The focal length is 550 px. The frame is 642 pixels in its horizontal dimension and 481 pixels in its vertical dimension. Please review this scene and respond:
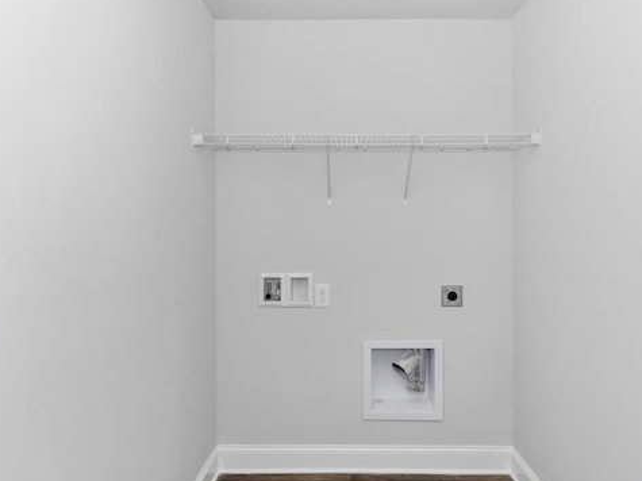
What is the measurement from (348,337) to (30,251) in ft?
6.47

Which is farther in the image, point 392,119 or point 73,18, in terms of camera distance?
point 392,119

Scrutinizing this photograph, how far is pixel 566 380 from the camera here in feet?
7.32

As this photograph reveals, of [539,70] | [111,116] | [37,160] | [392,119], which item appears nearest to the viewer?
[37,160]

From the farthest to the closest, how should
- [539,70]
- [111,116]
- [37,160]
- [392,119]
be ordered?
1. [392,119]
2. [539,70]
3. [111,116]
4. [37,160]

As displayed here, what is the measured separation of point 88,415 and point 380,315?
1.74 metres

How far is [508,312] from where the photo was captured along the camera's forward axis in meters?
2.96

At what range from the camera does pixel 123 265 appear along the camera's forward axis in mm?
1789

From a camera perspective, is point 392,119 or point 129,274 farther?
point 392,119

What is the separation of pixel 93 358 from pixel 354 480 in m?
1.77

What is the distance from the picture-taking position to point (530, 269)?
105 inches

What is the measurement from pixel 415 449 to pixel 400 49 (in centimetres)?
218

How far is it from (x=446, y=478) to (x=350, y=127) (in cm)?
196

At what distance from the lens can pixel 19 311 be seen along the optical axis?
1.23 m

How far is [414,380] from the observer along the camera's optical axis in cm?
308

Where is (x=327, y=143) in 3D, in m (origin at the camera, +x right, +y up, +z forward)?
(0.04, 0.48, 2.75)

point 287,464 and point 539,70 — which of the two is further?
point 287,464

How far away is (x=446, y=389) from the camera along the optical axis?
2967 mm

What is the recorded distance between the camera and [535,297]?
2613 mm

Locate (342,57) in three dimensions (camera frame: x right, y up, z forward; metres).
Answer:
(0.12, 0.99, 2.99)

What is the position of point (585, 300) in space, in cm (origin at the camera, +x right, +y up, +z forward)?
(101, -23, 205)

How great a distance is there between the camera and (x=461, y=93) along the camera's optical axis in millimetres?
2954

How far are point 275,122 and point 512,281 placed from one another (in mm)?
1559
